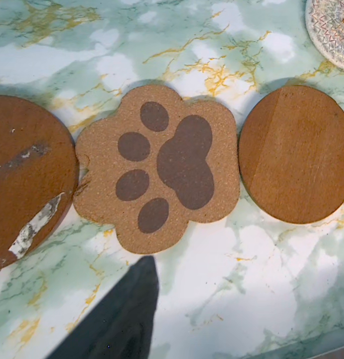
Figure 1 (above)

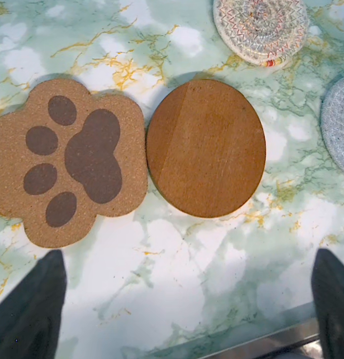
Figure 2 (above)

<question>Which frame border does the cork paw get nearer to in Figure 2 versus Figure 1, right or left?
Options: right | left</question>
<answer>left</answer>
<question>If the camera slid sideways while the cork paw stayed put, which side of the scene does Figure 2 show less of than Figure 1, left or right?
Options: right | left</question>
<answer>left</answer>
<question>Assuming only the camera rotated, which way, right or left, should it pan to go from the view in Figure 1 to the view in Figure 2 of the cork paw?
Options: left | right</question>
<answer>right</answer>
